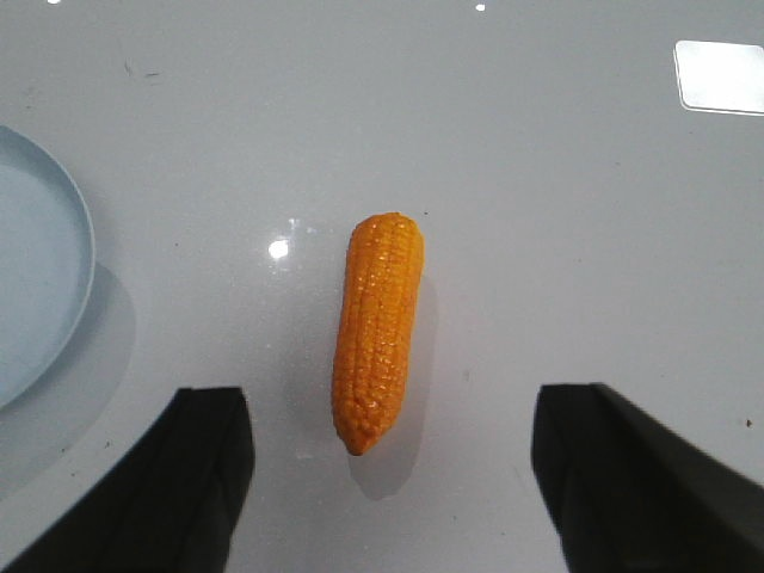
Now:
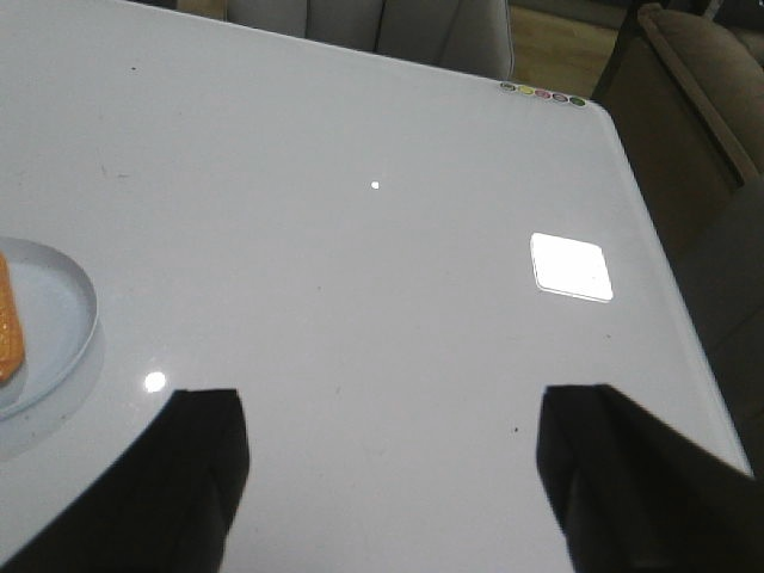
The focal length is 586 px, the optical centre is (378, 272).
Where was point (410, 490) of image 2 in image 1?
hidden
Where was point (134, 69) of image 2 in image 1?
out of view
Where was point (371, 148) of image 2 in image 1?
out of view
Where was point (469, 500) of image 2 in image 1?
hidden
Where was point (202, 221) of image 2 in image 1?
[258, 129]
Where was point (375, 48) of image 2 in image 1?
out of view
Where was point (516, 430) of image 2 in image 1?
[748, 417]
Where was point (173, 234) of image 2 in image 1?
[222, 154]
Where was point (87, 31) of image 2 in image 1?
out of view
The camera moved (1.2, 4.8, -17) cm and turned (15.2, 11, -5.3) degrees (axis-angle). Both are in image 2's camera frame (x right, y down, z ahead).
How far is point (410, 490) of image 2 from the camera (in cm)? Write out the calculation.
Same point in image 1: hidden, so can't triangulate
Estimated depth ~ 43.3 cm
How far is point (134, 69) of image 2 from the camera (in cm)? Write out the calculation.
Same point in image 1: out of view, so can't triangulate
Estimated depth ~ 75.0 cm
